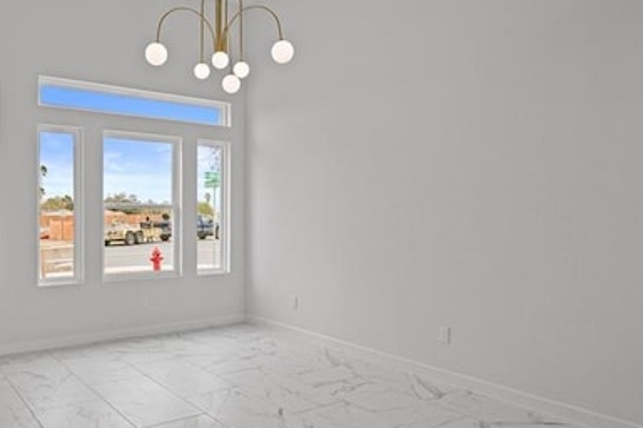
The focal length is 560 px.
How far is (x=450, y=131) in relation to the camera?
444cm

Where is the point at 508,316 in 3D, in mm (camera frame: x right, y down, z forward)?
(1253, 701, 4110)

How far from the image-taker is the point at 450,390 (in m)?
4.29

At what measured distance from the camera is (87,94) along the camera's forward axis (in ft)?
17.1

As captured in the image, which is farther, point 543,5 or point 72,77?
point 72,77

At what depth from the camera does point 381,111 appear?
4917mm

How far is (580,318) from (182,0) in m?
4.68

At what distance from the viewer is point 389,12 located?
15.9 feet

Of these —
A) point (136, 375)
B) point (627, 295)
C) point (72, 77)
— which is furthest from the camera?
point (72, 77)

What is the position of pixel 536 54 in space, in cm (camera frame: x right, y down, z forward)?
(138, -104, 392)

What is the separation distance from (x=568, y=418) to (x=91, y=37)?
16.2 ft

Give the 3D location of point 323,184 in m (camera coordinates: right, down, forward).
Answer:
(0.00, -0.28, 5.44)

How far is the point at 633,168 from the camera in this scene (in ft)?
11.6

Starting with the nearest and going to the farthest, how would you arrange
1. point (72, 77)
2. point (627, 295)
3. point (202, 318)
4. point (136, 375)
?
1. point (627, 295)
2. point (136, 375)
3. point (72, 77)
4. point (202, 318)

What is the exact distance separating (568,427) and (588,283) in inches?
34.4

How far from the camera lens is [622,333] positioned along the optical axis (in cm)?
358

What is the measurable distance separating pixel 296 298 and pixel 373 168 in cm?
163

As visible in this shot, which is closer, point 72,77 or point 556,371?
point 556,371

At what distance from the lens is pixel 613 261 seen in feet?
11.9

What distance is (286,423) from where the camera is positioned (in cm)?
345

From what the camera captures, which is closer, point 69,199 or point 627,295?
point 627,295

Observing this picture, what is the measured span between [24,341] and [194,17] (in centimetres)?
372

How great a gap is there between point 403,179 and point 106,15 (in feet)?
10.6
